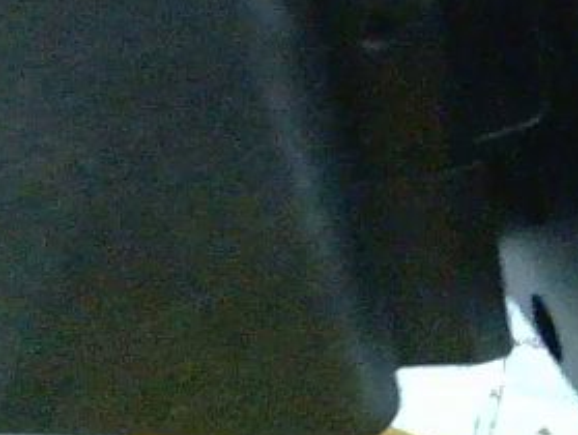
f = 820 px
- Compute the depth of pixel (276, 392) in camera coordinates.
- 0.063 m.
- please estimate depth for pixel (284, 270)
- 0.057 m.
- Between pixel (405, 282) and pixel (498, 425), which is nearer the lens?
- Pixel (405, 282).
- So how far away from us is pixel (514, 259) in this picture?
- 0.077 m.
